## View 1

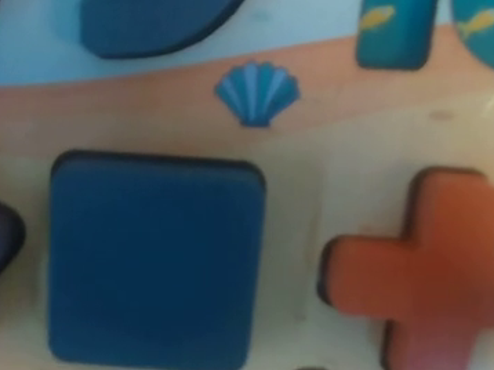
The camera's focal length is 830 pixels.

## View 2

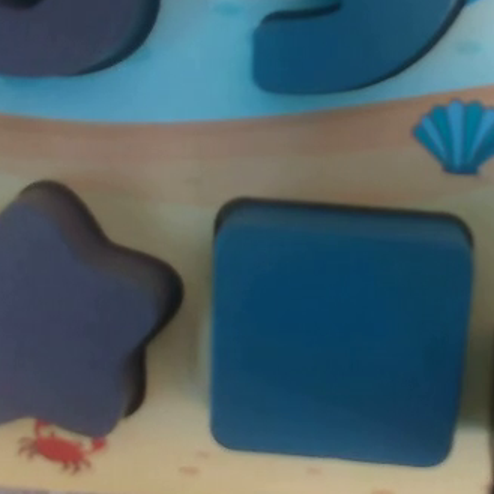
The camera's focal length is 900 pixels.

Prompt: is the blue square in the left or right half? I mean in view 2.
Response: right

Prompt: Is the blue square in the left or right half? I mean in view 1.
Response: left

